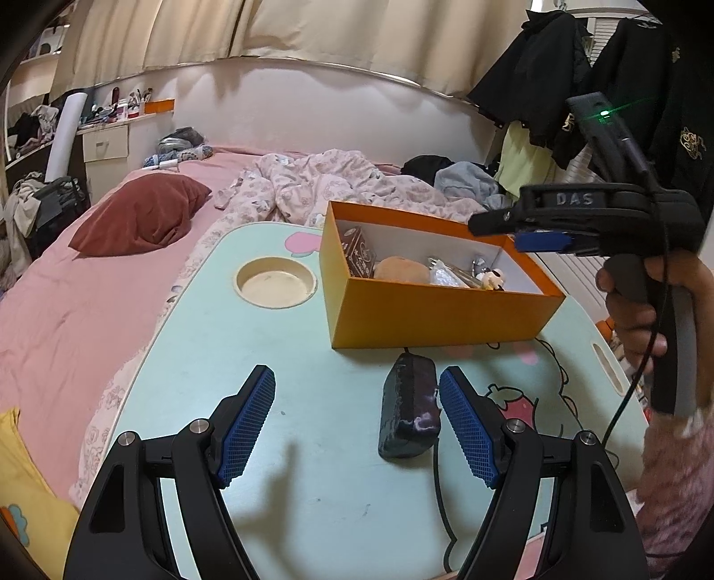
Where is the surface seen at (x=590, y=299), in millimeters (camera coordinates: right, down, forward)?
(785, 1, 659)

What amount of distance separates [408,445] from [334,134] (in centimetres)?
149.1

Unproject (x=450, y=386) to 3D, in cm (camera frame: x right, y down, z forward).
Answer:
(3.9, 3.5, 10.1)

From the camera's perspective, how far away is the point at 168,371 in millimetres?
151

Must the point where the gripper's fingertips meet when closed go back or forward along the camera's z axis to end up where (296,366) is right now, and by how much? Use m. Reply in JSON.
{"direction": "forward", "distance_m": 0.055}

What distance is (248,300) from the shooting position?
21.9cm

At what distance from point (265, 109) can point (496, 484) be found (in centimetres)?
159.2

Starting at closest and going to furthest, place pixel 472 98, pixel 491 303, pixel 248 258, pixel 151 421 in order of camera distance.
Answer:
pixel 151 421 → pixel 491 303 → pixel 248 258 → pixel 472 98

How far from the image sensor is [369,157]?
1361 millimetres

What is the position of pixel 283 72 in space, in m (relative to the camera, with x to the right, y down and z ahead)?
(-0.362, -1.150, 1.003)

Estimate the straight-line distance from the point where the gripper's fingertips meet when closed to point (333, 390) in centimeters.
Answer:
5.6

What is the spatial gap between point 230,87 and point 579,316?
168.9cm

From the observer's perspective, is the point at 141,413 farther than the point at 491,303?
No

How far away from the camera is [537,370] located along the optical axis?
232 mm

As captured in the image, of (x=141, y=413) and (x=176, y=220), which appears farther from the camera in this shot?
(x=176, y=220)

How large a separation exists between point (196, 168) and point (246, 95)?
1.624 feet

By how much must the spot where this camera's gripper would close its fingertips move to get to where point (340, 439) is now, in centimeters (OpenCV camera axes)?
(-0.8, 5.0, 2.0)

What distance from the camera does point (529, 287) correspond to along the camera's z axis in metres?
0.277

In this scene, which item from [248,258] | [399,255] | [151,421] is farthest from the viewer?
[399,255]

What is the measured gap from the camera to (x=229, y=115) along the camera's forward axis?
44.45 inches

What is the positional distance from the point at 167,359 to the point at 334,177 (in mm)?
646

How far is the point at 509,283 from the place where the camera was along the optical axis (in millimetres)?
310

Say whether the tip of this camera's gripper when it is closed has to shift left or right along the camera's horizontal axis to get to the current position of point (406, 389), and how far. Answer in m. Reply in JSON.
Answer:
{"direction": "right", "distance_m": 0.029}

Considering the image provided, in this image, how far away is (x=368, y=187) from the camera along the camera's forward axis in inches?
39.48

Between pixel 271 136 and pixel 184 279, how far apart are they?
47.20 inches

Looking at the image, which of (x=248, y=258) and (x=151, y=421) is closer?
(x=151, y=421)

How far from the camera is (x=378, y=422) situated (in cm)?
16.5
